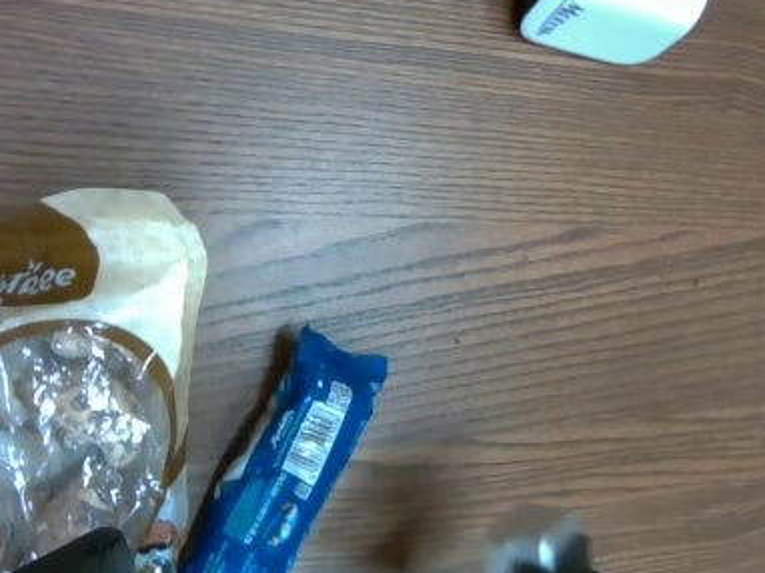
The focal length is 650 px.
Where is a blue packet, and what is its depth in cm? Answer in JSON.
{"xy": [275, 485], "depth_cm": 29.2}
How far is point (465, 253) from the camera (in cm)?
36.1
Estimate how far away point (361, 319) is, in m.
0.340
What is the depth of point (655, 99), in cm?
40.5
